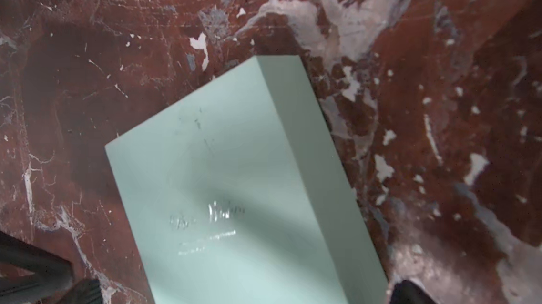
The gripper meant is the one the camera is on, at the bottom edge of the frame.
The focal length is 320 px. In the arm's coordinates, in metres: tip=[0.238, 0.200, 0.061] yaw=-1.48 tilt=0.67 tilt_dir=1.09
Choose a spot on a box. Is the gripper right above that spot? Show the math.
Box: at (241, 208)
Spot straight below the gripper: (274, 263)
Error right in the picture: about -0.013 m
Error up in the picture: about 0.016 m
Picture right, in the arm's axes = (cos(yaw), sin(yaw)) = (cos(-1.48), sin(-1.48)) = (0.091, -0.996)
Picture up, in the arm's axes = (-sin(yaw), cos(yaw)) = (0.996, 0.091)
Move = error right * picture right + error up * picture up = -0.013 * (0.091, -0.996) + 0.016 * (0.996, 0.091) = (0.015, 0.014) m
Target = tip + move = (0.238, 0.200) + (0.015, 0.014) = (0.253, 0.214) m
Length of the move = sqrt(0.015^2 + 0.014^2) = 0.021 m
Lined up (within 0.02 m)? 0.021 >= 0.02, so no
